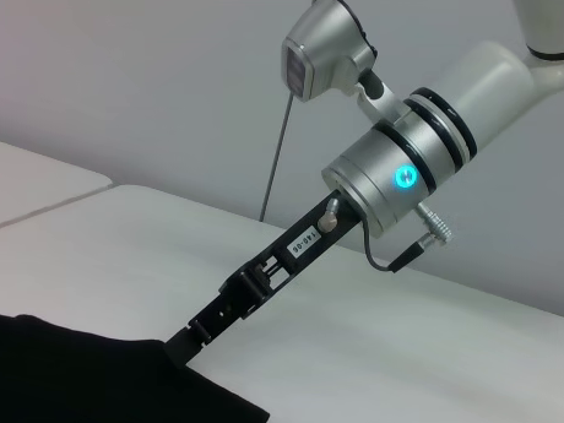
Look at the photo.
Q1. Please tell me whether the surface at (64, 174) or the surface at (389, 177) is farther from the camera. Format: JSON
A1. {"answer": "surface at (64, 174)"}

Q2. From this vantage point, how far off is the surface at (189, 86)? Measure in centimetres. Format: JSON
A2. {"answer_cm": 84.9}

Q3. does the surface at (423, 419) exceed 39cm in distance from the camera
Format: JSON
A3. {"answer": true}

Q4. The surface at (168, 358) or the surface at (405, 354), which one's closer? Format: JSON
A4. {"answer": "surface at (168, 358)"}

